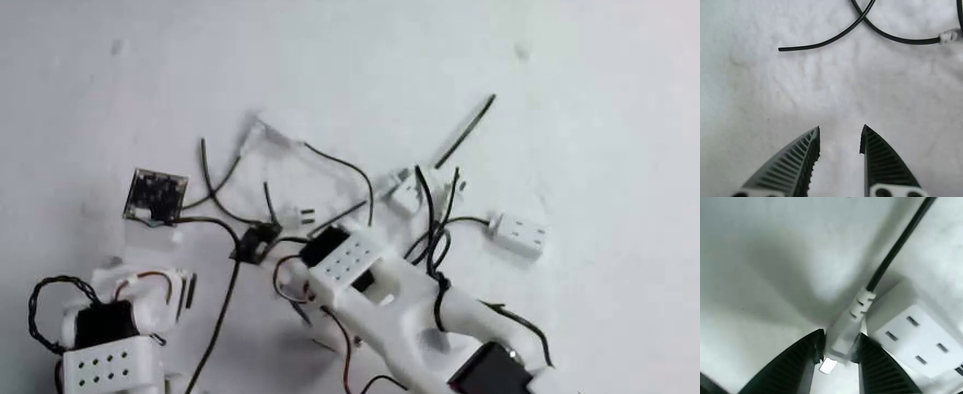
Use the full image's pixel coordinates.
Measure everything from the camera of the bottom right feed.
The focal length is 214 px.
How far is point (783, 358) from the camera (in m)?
0.103
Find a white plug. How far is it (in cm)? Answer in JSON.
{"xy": [848, 325], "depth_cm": 11.0}
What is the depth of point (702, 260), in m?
0.106
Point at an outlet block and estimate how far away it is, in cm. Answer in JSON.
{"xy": [921, 343], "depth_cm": 10.4}
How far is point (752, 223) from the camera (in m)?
0.095
